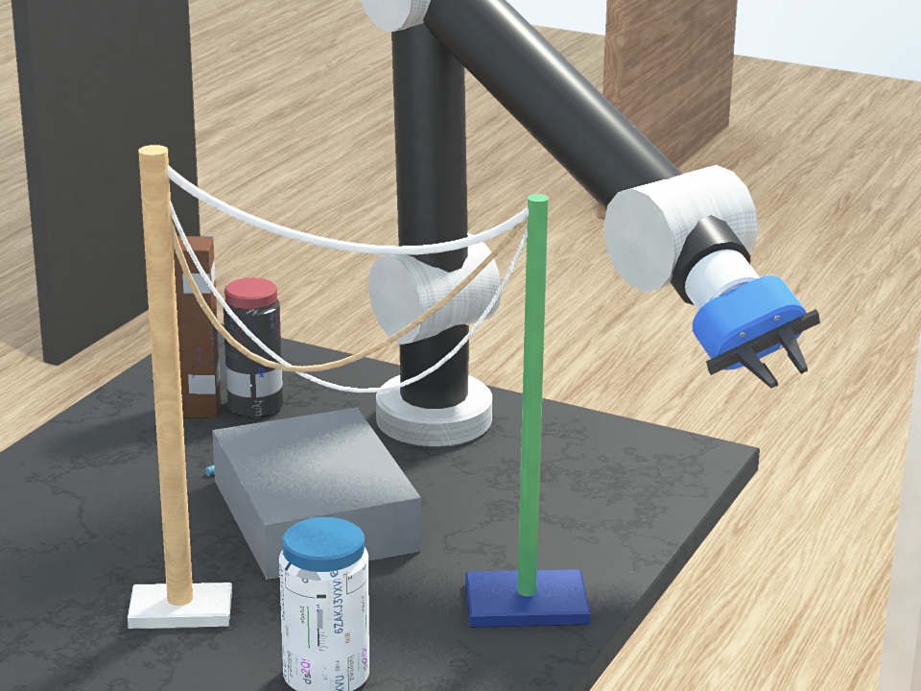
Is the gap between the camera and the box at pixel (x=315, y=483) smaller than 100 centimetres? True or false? false
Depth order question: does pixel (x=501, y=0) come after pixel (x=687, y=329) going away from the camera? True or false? false
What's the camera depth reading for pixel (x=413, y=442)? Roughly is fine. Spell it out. two hundred ten centimetres
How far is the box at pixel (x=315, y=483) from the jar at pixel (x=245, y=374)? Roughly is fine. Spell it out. twenty-seven centimetres
